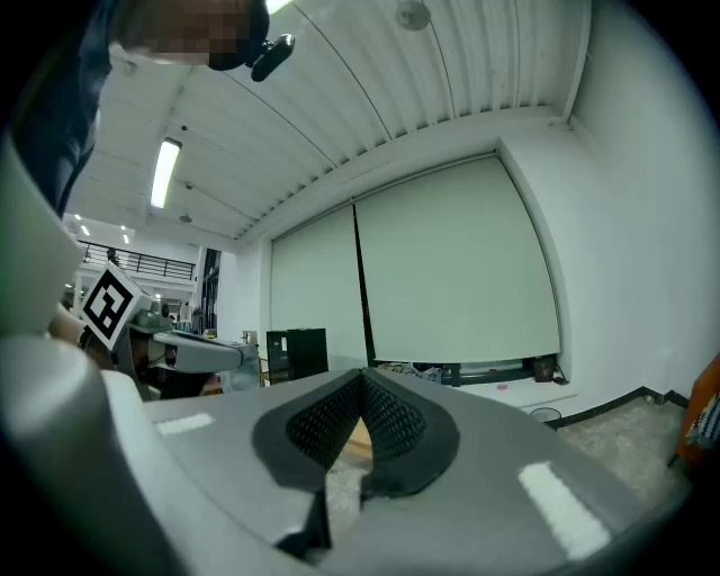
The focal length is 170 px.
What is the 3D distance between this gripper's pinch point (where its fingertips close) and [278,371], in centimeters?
145.9

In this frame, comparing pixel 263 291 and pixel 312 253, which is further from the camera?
pixel 263 291

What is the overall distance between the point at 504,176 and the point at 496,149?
0.331 m

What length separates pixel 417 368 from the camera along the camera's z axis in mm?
1495

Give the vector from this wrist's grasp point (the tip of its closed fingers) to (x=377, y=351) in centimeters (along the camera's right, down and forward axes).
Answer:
(15.1, 62.5, 154.8)

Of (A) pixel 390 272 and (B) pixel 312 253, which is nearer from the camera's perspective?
(A) pixel 390 272

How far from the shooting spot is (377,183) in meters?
1.782

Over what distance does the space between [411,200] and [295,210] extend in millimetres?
1555

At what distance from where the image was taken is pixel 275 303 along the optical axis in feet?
8.382

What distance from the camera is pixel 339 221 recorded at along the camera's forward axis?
6.820 feet

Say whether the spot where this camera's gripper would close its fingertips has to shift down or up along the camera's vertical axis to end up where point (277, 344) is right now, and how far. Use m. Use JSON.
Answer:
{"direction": "down", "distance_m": 0.431}

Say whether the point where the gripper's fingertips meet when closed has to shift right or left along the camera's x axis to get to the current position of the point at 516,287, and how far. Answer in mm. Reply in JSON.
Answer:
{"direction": "right", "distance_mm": 1229}

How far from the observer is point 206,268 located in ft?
18.581

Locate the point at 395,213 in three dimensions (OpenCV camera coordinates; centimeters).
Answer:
(34.3, -77.0, 171.1)

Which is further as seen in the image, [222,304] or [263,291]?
[222,304]

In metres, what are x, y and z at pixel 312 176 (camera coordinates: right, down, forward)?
(-0.665, -1.423, 1.932)

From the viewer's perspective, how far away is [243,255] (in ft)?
9.892

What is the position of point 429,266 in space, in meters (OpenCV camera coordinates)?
(0.601, -0.175, 1.480)

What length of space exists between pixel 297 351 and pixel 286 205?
2134 mm

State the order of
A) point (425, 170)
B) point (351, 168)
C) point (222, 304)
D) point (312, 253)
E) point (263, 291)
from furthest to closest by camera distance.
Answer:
point (222, 304) → point (263, 291) → point (312, 253) → point (351, 168) → point (425, 170)

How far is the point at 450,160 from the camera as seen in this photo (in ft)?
4.598

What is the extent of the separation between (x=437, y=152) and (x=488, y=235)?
0.945 meters

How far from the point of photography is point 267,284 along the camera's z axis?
2632 millimetres

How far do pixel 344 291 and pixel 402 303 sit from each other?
2.186 ft

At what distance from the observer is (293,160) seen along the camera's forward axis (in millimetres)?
1628

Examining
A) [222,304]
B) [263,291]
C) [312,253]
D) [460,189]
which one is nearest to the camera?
[460,189]

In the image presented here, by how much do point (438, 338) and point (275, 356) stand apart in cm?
139.7
